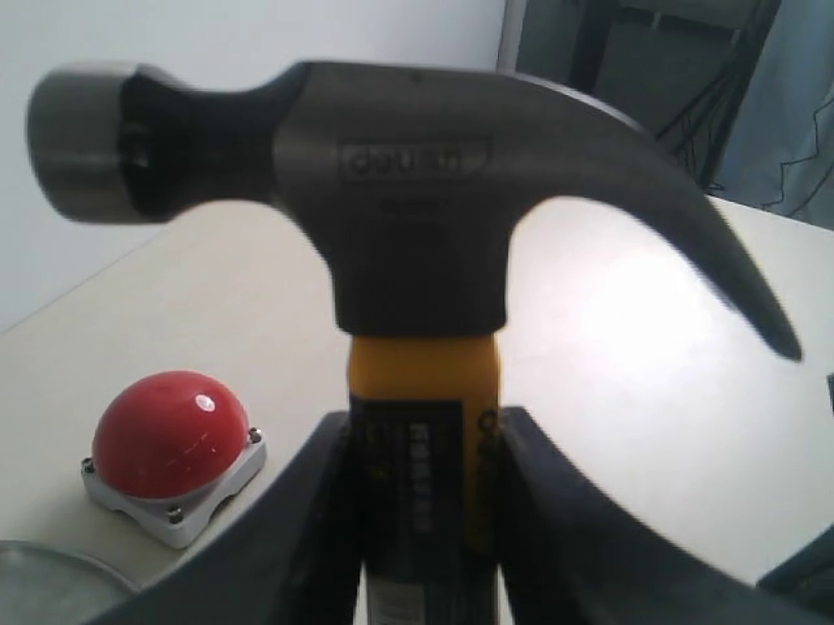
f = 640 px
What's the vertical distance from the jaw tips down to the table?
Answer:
The tips are 27.4 cm up.
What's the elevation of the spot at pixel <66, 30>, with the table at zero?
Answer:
It's 20.8 cm up.
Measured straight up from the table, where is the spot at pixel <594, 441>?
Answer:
It's 0.0 cm up.
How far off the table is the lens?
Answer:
It's 37.2 cm up.
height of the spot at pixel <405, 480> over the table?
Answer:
Its height is 29.0 cm.
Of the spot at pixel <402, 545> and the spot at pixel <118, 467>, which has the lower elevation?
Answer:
It's the spot at pixel <118, 467>.
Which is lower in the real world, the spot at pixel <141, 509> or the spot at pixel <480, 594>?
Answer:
It's the spot at pixel <141, 509>.
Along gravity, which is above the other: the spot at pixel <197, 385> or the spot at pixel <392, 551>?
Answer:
The spot at pixel <392, 551> is higher.
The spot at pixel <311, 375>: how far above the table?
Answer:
It's 0.0 cm up.
